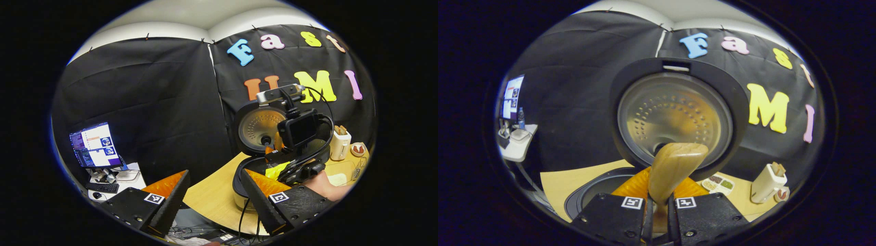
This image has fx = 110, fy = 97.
the point at (696, 104) depth value: 12.2 cm
the point at (678, 122) depth value: 13.9 cm
the rice cooker at (674, 119) depth value: 14.0 cm
the point at (592, 113) depth value: 74.6 cm
the point at (636, 135) depth value: 16.1 cm
the point at (585, 84) depth value: 66.3 cm
3D distance between the rice cooker at (674, 119) and the point at (592, 113): 81.8 cm
